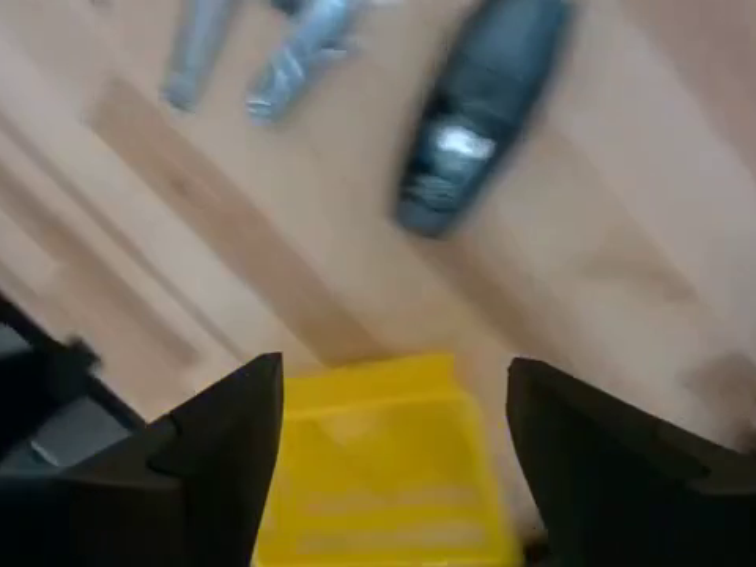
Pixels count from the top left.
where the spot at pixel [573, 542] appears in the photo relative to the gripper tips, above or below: below
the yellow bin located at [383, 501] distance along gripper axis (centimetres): 15.1
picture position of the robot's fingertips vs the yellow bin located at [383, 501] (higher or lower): higher
